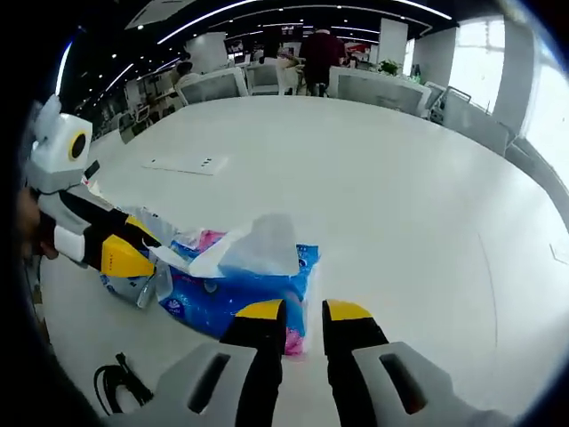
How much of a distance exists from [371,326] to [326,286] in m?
0.13

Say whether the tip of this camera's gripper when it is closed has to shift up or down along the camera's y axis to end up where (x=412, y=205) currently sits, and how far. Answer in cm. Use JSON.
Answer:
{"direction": "up", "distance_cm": 7.6}

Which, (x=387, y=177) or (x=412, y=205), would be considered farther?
(x=387, y=177)

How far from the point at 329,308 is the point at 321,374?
0.11m

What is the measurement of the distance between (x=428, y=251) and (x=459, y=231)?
0.10m

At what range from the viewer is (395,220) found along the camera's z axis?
10.89 inches

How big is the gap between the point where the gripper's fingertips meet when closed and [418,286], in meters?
0.15

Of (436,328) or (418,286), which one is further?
(418,286)

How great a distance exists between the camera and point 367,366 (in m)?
0.05

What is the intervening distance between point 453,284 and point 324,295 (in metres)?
0.18

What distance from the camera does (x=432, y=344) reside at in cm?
13.2

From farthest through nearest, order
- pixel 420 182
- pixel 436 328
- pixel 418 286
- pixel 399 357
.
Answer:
pixel 420 182 > pixel 418 286 > pixel 436 328 > pixel 399 357

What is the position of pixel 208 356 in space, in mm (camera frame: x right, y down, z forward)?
(-34, 52, 50)

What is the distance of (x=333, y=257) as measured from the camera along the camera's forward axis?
232 millimetres

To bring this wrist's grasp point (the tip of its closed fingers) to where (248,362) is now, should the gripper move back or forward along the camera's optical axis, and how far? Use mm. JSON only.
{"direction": "back", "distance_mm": 76}

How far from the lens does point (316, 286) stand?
0.670ft

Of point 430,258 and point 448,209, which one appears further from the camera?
point 448,209

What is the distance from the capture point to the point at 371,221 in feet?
0.90

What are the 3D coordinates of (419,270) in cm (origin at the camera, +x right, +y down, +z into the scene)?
(15.8, 7.1, 20.6)

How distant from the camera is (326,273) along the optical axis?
0.22m

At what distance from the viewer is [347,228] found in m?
0.26

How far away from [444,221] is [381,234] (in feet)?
0.45

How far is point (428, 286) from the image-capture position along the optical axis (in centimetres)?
18.8

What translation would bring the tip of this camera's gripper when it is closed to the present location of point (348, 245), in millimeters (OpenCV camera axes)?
(55, -17, 117)

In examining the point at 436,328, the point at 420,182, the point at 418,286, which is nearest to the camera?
the point at 436,328

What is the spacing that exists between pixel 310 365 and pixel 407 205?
0.954ft

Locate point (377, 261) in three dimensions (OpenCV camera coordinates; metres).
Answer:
(0.101, 0.058, 0.226)
